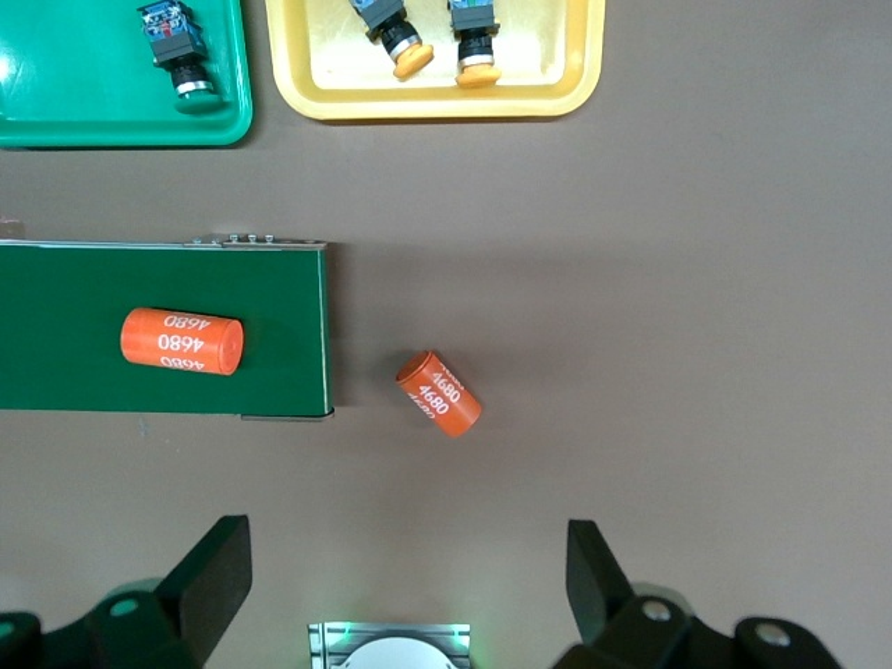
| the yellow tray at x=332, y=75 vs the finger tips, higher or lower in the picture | higher |
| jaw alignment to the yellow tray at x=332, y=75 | 9 centimeters left, 25 centimeters up |
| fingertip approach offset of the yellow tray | 32 centimeters |
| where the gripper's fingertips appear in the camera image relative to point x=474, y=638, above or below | above |
